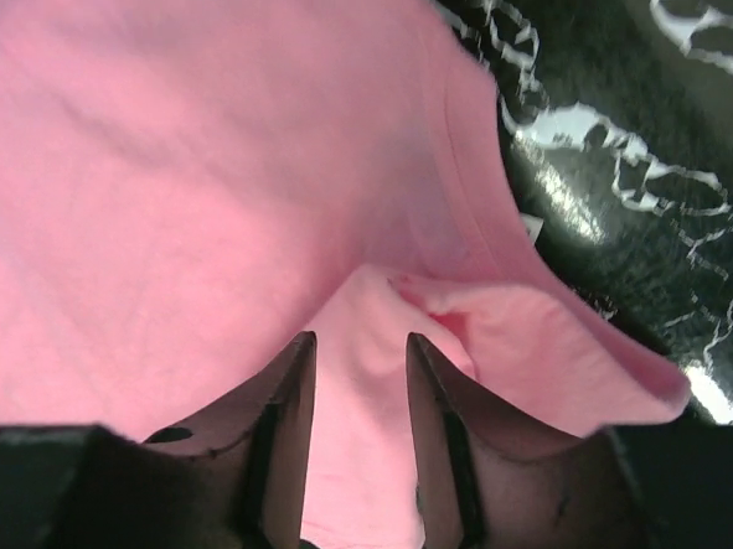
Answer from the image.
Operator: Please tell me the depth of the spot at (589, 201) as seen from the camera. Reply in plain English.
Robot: About 184 millimetres.
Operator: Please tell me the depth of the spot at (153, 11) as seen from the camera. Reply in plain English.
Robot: About 184 millimetres.
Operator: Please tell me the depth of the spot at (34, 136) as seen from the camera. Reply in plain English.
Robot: About 217 millimetres.
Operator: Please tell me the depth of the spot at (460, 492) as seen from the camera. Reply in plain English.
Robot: About 72 millimetres.
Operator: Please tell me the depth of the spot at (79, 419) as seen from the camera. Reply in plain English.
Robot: About 298 millimetres.
